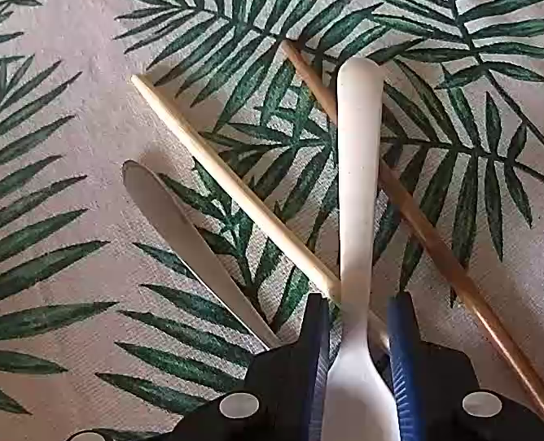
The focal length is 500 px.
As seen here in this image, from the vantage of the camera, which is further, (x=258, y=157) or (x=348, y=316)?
(x=258, y=157)

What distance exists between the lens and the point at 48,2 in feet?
0.586

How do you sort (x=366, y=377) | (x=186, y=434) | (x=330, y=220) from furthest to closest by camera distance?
(x=330, y=220), (x=366, y=377), (x=186, y=434)

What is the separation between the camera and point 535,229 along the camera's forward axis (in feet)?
0.459

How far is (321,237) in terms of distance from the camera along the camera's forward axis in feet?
0.466

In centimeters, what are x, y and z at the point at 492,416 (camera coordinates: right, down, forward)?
(3.5, 3.3, 7.3)

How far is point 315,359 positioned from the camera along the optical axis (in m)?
0.098

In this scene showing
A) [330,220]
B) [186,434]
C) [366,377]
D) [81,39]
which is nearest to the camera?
[186,434]

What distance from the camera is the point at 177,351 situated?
0.435 ft

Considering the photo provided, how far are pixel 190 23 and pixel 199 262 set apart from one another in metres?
0.087

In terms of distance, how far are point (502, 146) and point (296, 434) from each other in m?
0.118

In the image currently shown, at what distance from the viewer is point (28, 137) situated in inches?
6.18

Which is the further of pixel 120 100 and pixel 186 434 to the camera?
pixel 120 100

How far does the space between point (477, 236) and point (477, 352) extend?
0.035 meters

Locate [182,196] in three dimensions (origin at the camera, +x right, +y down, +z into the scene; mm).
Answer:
(-27, -7, 148)

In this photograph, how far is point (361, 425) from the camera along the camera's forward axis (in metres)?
0.115

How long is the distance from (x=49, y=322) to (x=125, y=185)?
0.048m

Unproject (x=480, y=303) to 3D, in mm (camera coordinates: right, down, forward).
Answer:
(59, 25, 132)

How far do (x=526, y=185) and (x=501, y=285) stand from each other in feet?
0.116

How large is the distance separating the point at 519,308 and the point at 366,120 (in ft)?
0.235

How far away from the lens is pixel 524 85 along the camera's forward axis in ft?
0.519

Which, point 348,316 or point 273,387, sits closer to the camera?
point 273,387

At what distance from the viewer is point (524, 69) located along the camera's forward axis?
16.0cm
